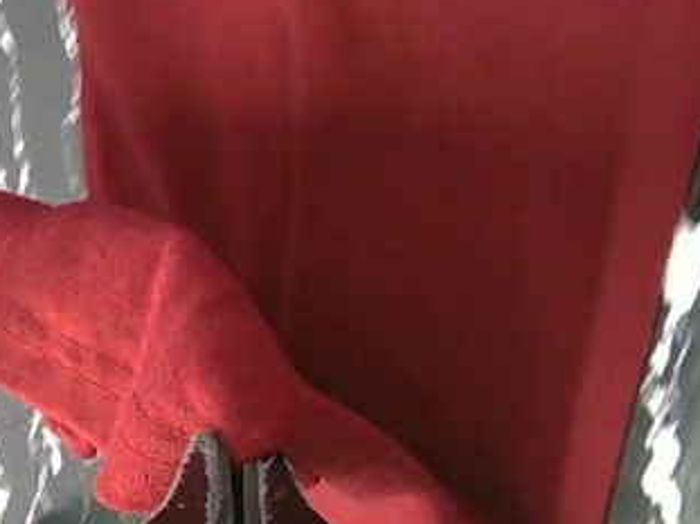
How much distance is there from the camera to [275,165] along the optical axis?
0.899ft

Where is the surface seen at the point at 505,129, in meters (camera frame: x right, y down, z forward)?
(0.038, -0.033, 0.230)

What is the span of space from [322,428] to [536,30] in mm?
115

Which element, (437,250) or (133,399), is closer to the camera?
(133,399)

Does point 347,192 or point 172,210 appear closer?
point 347,192

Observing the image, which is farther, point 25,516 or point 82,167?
point 25,516

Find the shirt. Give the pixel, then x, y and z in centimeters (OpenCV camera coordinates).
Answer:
(422, 84), at (1.8, -4.6, 23.8)

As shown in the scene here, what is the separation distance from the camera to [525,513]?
0.254m

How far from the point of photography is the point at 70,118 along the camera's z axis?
1.143 ft

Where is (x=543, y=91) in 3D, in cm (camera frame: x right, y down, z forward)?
(4.6, -4.1, 22.4)

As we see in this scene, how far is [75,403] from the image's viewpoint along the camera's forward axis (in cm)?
20.0

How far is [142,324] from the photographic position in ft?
0.605

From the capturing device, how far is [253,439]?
141 millimetres

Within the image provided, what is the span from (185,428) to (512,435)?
0.122 meters

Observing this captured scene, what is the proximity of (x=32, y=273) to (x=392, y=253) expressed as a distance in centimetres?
10.1

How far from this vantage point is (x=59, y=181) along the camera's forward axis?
0.363m

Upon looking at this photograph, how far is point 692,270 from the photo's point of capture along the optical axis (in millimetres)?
219

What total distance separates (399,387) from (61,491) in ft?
0.788
